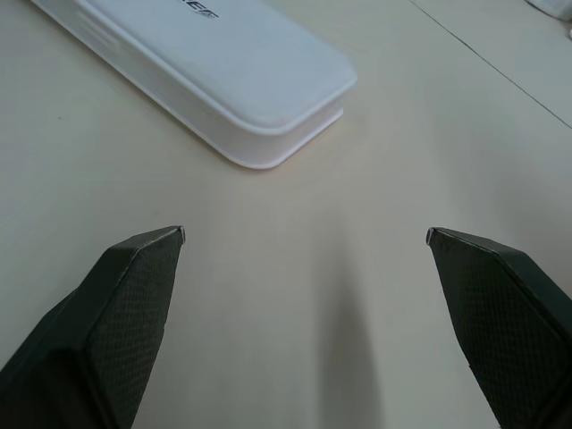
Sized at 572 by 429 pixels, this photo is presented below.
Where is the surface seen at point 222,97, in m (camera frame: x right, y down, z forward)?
(-0.023, -0.046, 0.139)

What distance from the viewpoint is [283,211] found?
155mm

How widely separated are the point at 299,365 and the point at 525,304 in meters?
0.075

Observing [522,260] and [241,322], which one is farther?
[241,322]

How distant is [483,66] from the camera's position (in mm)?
293

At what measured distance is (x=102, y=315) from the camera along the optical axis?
57 millimetres

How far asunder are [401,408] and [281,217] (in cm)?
8.3

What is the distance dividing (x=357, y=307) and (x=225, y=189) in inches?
2.89

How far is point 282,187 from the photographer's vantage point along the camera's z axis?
16.3 cm

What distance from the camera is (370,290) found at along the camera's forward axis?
139mm

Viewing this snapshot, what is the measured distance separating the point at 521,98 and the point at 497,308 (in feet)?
0.910

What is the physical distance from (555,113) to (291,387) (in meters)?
0.298

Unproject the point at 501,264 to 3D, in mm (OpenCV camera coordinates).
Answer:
(43, 10, 68)

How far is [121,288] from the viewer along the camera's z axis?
0.063 metres

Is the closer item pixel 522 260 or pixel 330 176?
pixel 522 260

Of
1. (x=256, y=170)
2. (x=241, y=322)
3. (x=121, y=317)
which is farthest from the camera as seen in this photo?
(x=256, y=170)

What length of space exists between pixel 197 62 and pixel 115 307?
11.6cm

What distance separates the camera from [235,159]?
16.0 cm

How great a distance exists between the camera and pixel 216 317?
0.117 metres

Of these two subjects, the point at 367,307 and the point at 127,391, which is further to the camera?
the point at 367,307

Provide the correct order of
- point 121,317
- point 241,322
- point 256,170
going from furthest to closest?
1. point 256,170
2. point 241,322
3. point 121,317

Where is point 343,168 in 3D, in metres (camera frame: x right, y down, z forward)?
(0.032, -0.023, 0.179)

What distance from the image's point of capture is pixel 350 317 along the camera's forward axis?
131 millimetres
